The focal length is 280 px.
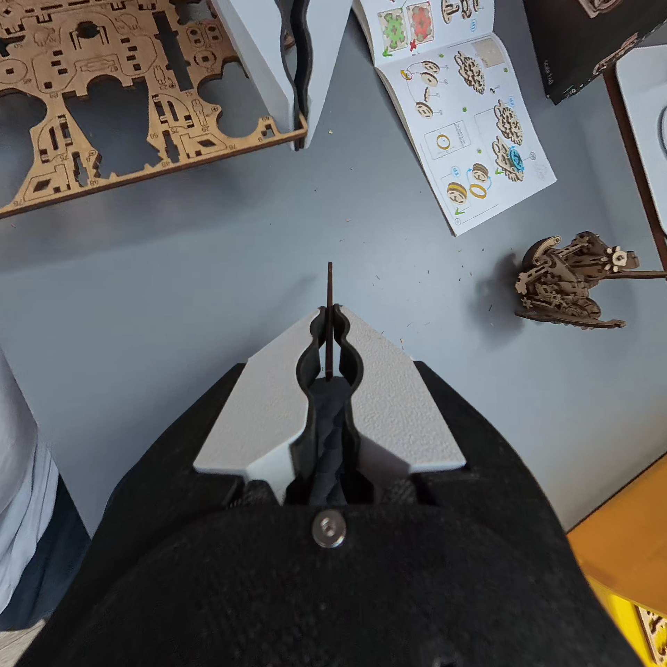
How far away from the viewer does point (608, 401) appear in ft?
0.942

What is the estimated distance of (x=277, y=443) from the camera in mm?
69

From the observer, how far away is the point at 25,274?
0.158 m

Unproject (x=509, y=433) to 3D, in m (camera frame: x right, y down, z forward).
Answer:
(0.157, 0.089, 0.249)

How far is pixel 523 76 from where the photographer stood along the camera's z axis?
27.6 centimetres

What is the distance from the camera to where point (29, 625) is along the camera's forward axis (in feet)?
0.863

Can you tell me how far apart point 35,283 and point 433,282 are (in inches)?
10.44

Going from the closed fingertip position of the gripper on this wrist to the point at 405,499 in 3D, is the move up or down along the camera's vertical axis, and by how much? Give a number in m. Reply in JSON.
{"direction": "down", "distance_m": 0.047}

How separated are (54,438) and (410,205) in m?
0.286

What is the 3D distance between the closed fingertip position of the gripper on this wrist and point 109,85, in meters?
0.199

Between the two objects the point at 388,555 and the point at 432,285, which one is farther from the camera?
the point at 432,285

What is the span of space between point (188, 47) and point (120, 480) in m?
0.240

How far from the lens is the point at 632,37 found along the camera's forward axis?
22.1 cm

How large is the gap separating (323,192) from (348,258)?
52 mm

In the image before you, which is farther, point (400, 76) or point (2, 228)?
point (400, 76)

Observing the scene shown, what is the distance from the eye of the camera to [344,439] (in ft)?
0.279

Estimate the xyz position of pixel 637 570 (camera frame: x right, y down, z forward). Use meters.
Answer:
(0.225, 0.175, 0.207)

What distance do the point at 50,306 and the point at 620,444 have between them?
19.41 inches

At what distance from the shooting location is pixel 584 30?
243mm

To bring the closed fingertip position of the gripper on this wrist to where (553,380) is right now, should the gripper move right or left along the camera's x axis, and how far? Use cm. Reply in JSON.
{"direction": "right", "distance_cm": 21.2}

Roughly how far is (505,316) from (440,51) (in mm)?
237

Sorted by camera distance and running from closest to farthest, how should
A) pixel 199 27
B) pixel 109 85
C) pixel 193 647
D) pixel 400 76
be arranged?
pixel 193 647
pixel 199 27
pixel 109 85
pixel 400 76

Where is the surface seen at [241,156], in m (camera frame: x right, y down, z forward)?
(-0.064, -0.123, 0.195)

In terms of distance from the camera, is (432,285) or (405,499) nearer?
(405,499)

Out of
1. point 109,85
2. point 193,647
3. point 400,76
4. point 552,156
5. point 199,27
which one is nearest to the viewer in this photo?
point 193,647

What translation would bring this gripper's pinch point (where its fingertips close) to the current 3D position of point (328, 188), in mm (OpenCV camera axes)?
(-2, -97, 59)

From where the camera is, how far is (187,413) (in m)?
0.077
